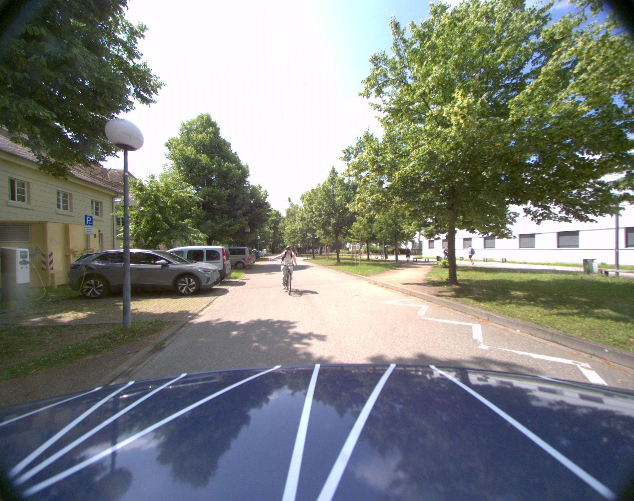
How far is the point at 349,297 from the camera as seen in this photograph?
7627 millimetres

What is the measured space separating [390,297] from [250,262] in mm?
14613

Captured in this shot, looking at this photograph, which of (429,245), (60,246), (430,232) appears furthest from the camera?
(429,245)

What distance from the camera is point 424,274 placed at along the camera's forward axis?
13.1 metres

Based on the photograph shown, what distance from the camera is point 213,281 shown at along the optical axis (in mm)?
8287

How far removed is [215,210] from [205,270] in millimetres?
14058

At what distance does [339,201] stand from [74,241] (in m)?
15.0

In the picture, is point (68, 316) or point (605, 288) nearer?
point (68, 316)

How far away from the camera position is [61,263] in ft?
29.2

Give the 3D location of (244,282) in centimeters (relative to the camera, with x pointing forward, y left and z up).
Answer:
(1215, 400, -161)

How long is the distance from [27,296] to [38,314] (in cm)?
173

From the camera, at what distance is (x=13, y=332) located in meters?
4.61

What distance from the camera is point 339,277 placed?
12733 millimetres

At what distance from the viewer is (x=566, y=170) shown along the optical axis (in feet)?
17.0

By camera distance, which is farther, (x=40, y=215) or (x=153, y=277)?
(x=40, y=215)

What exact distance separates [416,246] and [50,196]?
66.6 m

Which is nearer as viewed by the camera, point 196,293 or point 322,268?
point 196,293

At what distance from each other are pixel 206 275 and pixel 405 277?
31.1 feet

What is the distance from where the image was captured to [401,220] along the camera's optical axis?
21.0 meters

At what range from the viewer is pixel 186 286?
7688mm

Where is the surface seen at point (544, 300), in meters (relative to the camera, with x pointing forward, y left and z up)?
(5.98, -6.06, -1.27)

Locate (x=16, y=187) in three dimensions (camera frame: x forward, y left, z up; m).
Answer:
(14.96, 20.30, 4.36)

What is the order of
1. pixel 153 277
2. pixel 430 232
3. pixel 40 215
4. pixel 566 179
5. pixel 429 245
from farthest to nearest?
1. pixel 429 245
2. pixel 40 215
3. pixel 430 232
4. pixel 153 277
5. pixel 566 179
